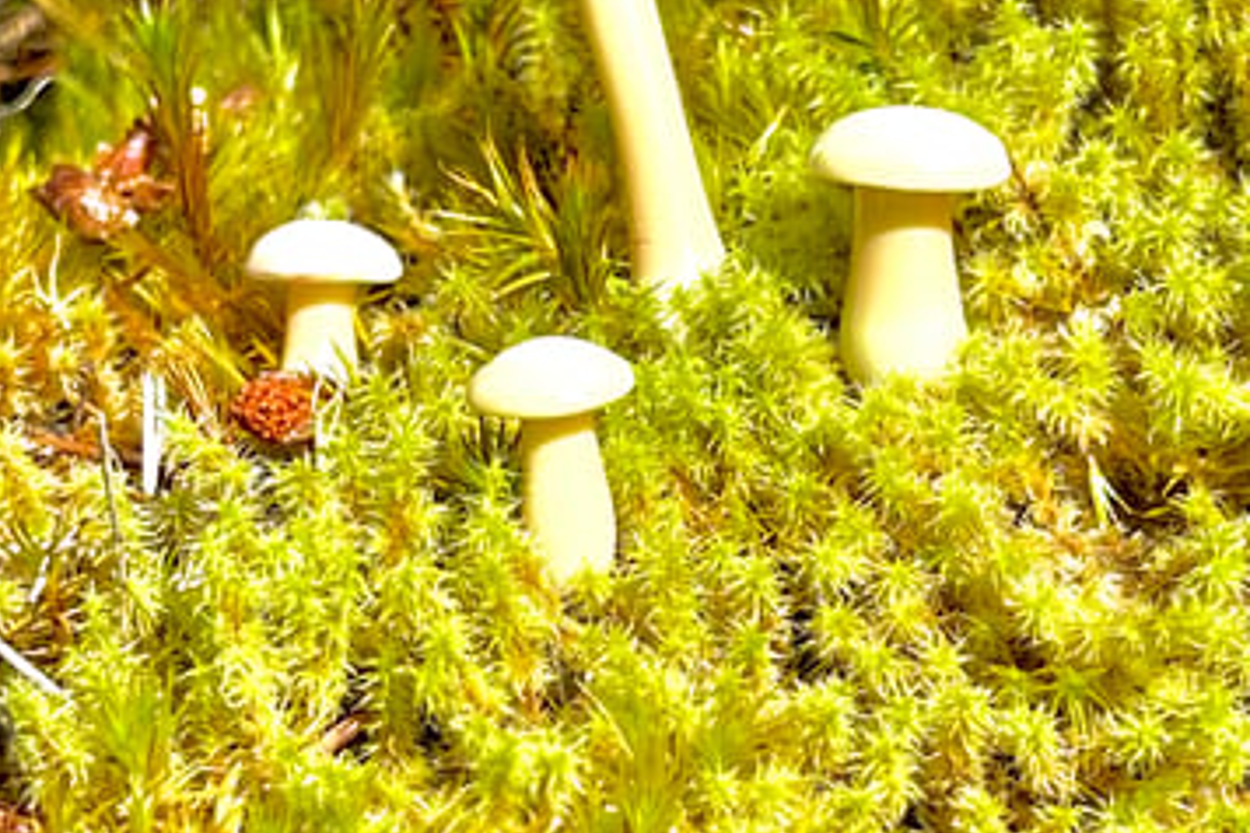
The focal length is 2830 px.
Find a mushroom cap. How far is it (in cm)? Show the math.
Pixel: (912, 152)
Opposite edges: (814, 145), (1006, 155)
Size in pixels = √((1006 − 814)² + (155 − 145)²) = 192 px
Real size ≈ 1.7 cm
Depth = focal length × real size / size in pixels = 2830 × 1.7 / 192 = 25.1 cm
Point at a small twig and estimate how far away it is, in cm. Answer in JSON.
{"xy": [1, 645], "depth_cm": 24.9}
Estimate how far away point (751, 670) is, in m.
0.251
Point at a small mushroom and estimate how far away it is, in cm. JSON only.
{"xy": [632, 57], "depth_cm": 27.7}
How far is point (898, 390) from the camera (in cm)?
26.4
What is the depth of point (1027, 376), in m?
0.265
